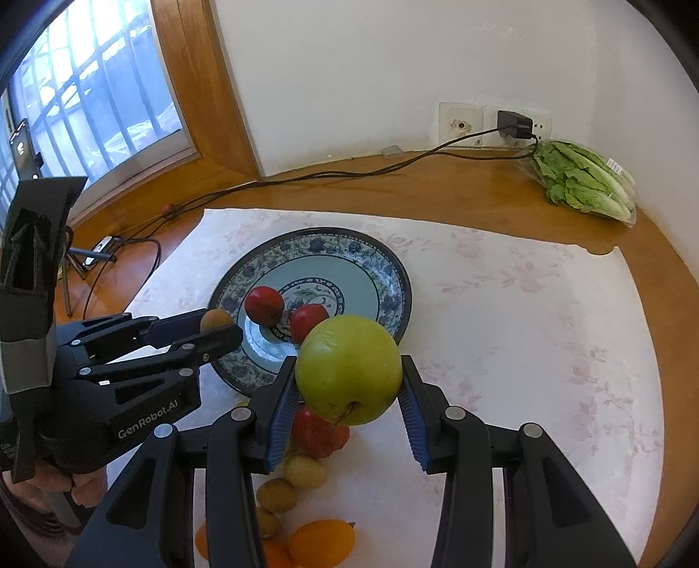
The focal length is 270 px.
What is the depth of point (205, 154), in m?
0.37
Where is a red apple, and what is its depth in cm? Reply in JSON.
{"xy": [263, 300], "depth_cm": 19.9}
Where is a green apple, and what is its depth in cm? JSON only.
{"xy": [348, 363], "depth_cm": 9.1}
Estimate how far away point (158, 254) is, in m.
0.34
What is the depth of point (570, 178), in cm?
28.1
